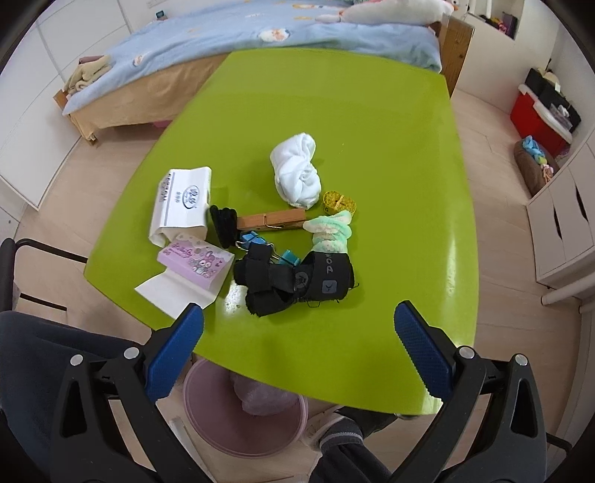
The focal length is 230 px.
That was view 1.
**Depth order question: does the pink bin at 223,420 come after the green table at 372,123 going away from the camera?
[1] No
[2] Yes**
2

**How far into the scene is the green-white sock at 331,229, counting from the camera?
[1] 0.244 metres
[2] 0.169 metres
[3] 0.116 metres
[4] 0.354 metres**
2

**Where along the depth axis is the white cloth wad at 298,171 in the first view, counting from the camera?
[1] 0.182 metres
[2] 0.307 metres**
1

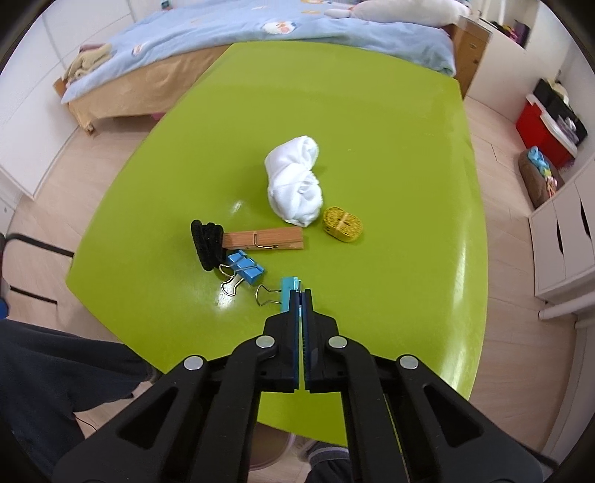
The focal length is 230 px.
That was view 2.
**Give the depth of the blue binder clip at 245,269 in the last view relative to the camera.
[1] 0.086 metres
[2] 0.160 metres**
2

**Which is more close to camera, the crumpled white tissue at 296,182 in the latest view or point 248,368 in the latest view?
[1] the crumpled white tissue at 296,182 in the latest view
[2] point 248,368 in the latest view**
2

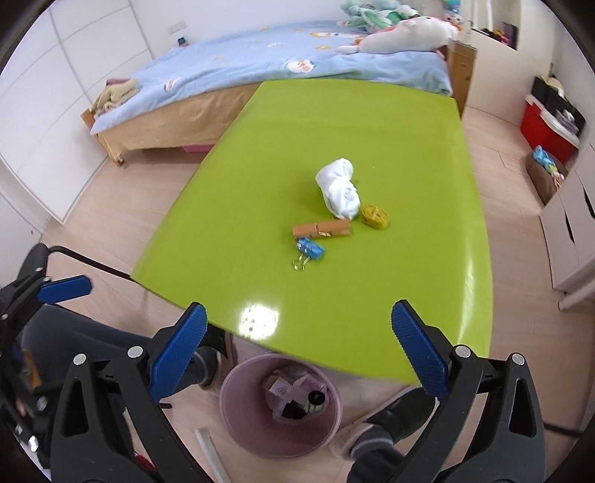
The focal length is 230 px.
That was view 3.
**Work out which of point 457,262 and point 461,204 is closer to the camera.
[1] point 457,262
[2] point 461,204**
1

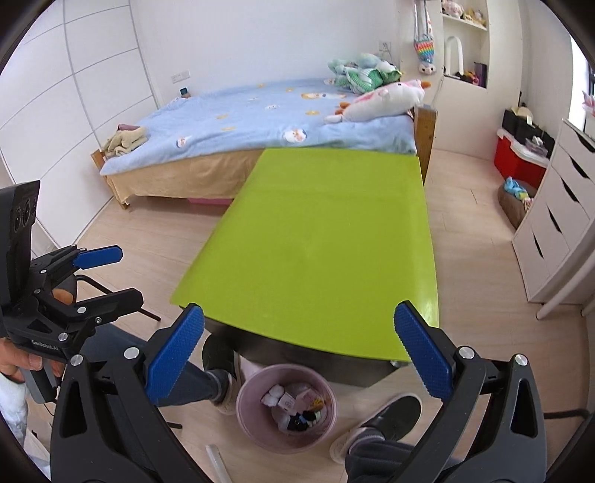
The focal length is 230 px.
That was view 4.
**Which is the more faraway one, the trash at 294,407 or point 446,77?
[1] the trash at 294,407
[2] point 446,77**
2

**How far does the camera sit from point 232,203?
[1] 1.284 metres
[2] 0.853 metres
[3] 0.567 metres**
3

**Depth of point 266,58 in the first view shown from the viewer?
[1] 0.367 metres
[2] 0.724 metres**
1

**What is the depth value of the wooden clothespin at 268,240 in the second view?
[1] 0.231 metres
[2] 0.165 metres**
2

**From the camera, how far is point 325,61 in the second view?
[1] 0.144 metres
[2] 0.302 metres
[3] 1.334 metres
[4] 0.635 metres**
2

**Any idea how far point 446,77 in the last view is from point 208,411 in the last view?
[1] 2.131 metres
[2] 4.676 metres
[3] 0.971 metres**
1

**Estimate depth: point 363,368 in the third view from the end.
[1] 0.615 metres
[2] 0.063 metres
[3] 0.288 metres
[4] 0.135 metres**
2

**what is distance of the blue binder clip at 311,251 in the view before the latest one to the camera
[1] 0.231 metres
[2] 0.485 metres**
1

